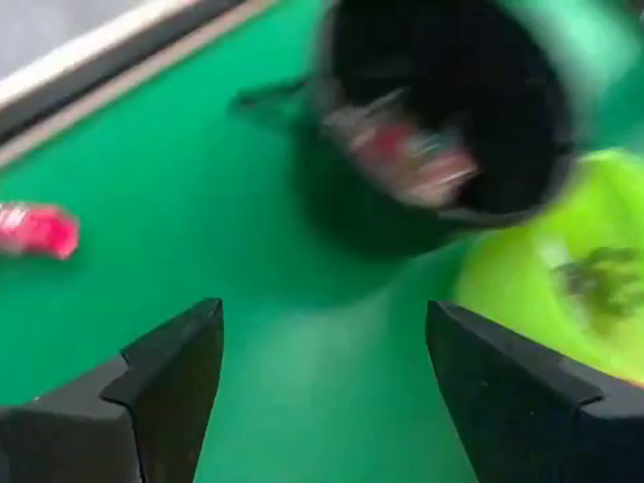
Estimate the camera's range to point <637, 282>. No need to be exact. 345 mm
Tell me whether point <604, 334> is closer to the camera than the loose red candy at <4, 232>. nope
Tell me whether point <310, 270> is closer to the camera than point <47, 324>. nope
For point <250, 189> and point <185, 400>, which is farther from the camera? point <250, 189>
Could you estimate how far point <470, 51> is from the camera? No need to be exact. 323 mm
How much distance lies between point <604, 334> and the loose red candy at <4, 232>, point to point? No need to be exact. 439 mm
